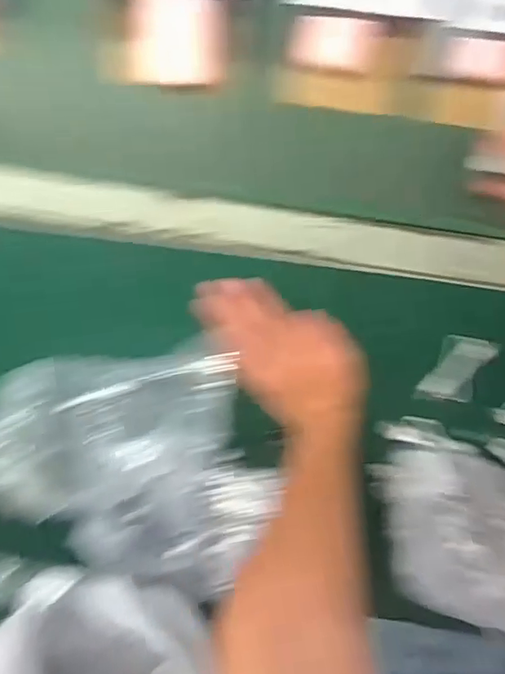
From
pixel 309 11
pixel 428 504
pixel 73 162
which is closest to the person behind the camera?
pixel 309 11

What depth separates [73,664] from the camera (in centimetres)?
130.5

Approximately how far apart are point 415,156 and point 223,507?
37.6 cm

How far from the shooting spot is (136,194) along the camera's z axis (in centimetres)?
52.3

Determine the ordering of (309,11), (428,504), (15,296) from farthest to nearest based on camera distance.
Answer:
(15,296)
(428,504)
(309,11)

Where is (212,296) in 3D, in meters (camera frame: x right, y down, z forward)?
(-0.037, -0.038, 0.498)

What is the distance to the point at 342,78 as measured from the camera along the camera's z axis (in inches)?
17.34

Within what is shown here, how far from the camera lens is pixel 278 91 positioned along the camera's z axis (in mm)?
448

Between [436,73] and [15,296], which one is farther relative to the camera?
[15,296]

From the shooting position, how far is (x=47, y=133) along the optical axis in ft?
1.80

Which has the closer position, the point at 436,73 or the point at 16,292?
the point at 436,73

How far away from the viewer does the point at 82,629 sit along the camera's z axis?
52.21 inches

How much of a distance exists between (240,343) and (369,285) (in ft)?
0.96

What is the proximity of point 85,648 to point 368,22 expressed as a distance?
4.680 ft

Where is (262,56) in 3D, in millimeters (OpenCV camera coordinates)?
(8, -234, 435)

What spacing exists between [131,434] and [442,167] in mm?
358

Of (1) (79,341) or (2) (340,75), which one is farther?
(1) (79,341)

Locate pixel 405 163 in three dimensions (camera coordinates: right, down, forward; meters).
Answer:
(0.127, -0.144, 0.432)

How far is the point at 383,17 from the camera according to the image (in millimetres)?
403

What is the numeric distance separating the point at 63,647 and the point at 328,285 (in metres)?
1.11

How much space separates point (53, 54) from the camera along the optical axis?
20.08 inches

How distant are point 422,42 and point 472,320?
35.0 cm

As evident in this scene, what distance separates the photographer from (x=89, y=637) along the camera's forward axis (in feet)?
4.36
